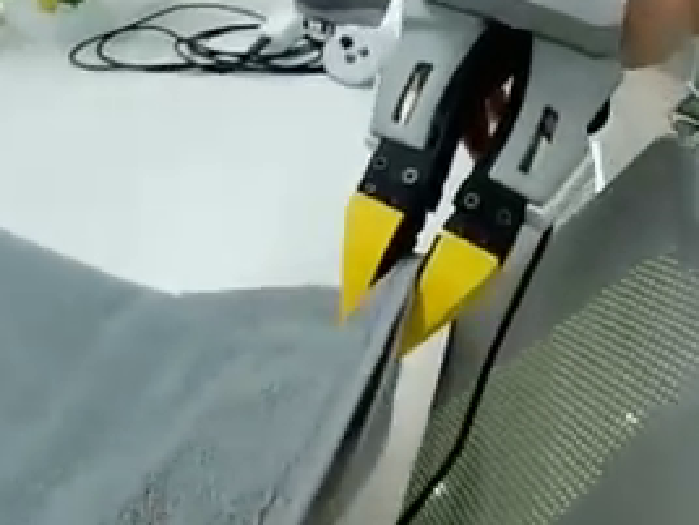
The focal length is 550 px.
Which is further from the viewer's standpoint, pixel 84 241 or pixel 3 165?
pixel 3 165

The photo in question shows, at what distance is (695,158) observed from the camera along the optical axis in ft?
0.73

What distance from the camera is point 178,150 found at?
43.0cm

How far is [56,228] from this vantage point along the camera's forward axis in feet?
1.10

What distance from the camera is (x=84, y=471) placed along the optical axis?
19.8cm

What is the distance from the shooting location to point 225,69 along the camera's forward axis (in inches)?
22.15

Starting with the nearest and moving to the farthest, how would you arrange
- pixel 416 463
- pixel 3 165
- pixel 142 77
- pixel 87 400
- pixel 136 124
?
pixel 87 400
pixel 416 463
pixel 3 165
pixel 136 124
pixel 142 77

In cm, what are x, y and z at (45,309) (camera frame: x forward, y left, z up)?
(26.1, 16.0, -2.2)

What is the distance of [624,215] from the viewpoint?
254 mm

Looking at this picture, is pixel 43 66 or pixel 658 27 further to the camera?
pixel 43 66

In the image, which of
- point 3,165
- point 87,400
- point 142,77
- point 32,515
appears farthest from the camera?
point 142,77

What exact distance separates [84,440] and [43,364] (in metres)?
0.05

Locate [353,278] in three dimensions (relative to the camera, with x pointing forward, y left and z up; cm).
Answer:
(19.5, -0.1, -0.5)

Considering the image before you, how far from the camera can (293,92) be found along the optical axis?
545 mm

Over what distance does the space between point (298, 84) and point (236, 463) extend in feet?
1.63

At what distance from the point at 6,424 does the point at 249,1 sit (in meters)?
0.76

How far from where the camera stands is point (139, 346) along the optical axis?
0.835 ft

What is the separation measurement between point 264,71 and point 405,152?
428 mm

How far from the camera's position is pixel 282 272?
1.114 ft

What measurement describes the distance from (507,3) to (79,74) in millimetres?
508

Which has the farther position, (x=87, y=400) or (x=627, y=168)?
(x=627, y=168)

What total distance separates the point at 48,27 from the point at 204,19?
225mm

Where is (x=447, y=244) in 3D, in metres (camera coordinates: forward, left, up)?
(0.184, -0.033, 0.006)
